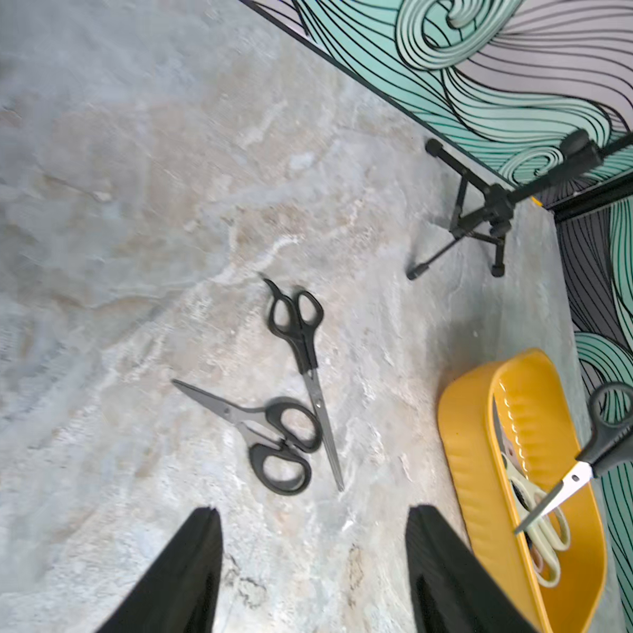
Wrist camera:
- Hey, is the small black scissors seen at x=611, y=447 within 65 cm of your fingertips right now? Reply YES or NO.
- YES
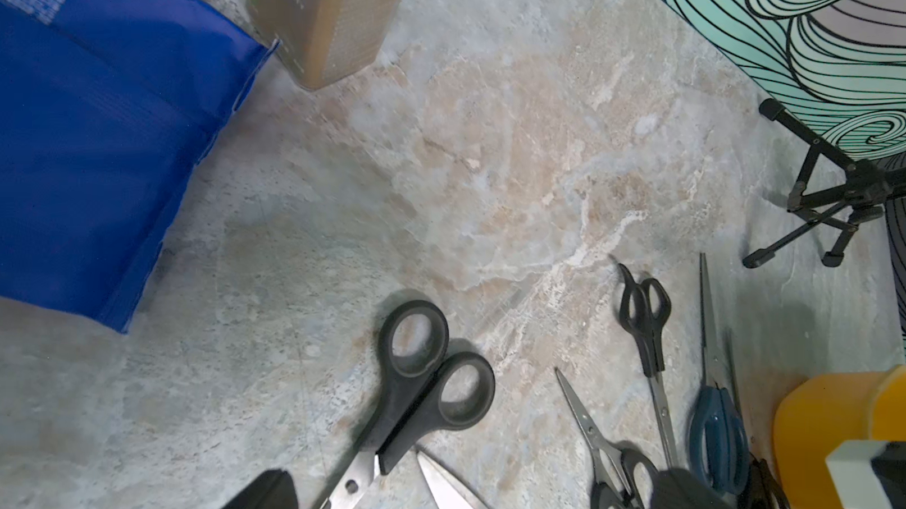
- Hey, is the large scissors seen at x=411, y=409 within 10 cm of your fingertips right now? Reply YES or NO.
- YES
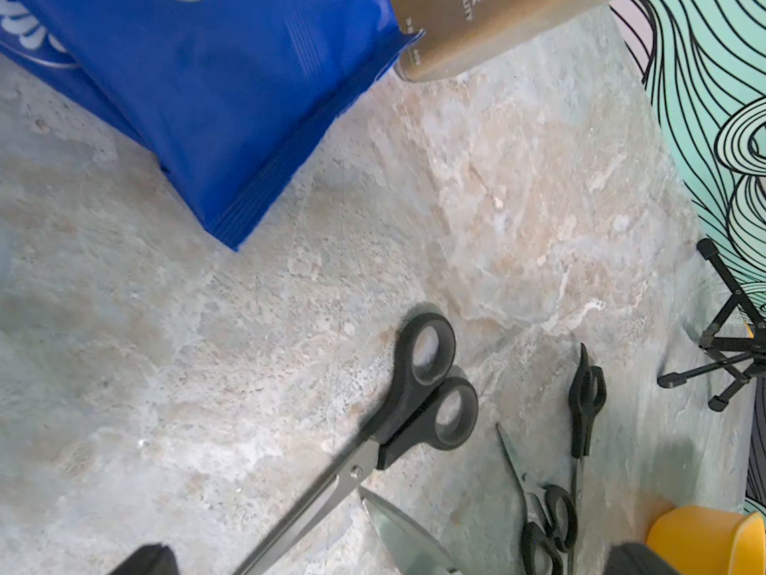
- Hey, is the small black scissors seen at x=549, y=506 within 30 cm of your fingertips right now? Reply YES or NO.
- YES
